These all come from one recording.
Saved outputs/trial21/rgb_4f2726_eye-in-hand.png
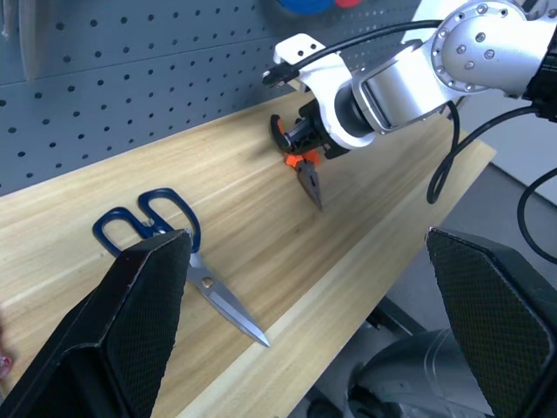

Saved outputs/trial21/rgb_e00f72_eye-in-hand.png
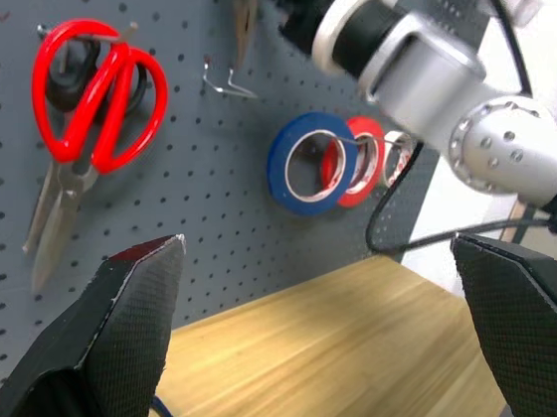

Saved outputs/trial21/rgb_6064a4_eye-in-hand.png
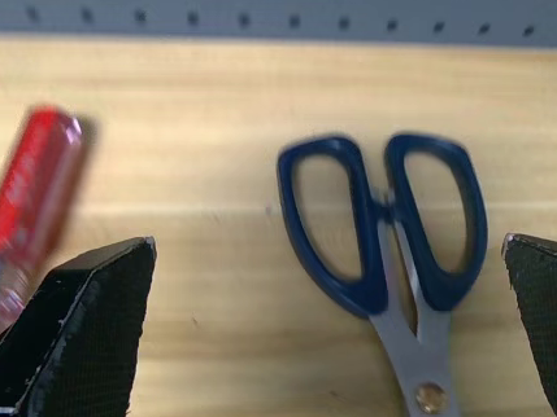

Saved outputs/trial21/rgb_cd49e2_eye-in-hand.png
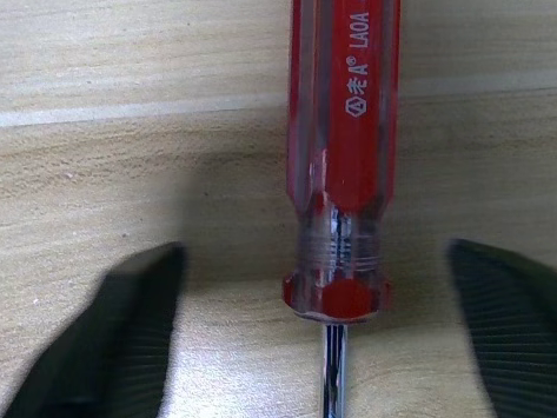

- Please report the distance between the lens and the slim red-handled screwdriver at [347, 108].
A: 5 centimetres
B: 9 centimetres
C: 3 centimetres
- B
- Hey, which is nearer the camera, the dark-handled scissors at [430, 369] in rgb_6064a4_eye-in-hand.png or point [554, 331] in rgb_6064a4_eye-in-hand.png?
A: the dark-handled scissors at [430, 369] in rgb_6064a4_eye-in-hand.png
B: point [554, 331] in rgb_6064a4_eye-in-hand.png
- B
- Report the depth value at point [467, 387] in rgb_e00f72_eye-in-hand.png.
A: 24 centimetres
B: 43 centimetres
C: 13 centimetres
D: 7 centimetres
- B
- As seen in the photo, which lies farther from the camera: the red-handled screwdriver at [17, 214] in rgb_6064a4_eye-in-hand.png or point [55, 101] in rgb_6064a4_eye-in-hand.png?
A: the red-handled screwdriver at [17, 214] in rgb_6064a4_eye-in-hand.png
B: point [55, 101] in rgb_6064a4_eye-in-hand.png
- B
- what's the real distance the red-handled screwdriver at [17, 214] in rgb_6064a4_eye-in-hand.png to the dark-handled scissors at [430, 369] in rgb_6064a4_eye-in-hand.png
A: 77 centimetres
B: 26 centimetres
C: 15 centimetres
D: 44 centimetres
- C
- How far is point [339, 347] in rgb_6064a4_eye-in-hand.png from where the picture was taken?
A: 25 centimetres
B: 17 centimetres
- B
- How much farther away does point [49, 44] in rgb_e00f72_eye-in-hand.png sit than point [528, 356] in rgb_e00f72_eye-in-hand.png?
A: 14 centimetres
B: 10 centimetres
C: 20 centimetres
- A
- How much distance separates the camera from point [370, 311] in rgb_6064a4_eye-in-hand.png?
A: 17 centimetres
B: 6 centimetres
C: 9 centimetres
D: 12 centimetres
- A
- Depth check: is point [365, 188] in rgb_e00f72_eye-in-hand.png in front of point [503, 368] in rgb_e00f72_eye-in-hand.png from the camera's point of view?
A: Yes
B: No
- B
